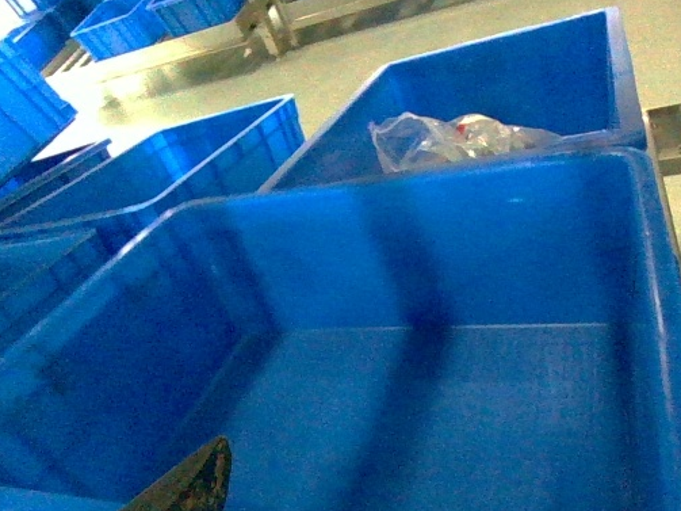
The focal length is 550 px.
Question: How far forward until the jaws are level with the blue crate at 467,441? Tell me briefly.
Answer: Something like 249 millimeters.

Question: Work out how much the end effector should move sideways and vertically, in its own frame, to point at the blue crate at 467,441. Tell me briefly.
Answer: The gripper should go 41 millimeters right and 219 millimeters down.

